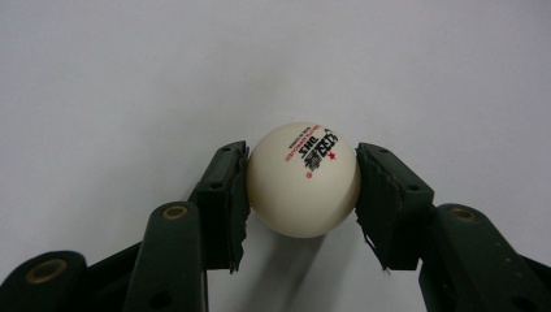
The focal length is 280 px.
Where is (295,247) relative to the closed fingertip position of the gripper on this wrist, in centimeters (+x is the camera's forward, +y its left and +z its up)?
(0.7, 0.1, -3.2)

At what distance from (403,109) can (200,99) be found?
0.332 ft

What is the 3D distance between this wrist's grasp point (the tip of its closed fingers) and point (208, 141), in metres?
0.047

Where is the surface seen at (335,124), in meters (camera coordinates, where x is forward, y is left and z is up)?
(0.138, -0.029, 0.016)

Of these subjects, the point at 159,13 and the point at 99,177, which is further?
the point at 159,13

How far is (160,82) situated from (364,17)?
11.6 cm

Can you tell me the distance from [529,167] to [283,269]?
0.129 m

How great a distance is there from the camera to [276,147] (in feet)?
0.259

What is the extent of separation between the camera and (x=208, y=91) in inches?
5.48

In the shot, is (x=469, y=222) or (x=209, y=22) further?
(x=209, y=22)

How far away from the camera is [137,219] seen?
0.120 metres

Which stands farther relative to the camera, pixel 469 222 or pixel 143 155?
pixel 143 155

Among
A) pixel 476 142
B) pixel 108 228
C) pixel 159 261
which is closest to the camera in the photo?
pixel 159 261

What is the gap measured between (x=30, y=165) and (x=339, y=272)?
5.64 inches

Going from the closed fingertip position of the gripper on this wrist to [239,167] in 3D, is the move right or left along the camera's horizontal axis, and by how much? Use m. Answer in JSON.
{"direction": "left", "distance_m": 0.020}

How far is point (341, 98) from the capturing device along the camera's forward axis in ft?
0.465

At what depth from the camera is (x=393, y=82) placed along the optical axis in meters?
0.146

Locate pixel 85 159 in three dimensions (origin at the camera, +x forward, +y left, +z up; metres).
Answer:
(0.127, 0.086, -0.001)

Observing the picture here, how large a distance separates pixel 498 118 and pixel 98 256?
199 millimetres

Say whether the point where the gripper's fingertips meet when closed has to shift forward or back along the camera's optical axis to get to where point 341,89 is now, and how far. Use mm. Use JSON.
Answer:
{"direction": "forward", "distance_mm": 30}

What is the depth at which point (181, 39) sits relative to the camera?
147 mm

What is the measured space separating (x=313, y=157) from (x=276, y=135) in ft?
0.046

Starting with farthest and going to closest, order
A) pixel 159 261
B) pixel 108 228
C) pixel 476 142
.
1. pixel 476 142
2. pixel 108 228
3. pixel 159 261

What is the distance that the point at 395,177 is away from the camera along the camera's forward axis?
70 millimetres

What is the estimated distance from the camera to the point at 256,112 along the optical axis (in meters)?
0.137

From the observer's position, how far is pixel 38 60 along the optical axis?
0.457ft

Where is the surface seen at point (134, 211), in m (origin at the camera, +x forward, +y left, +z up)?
(0.121, 0.061, -0.024)
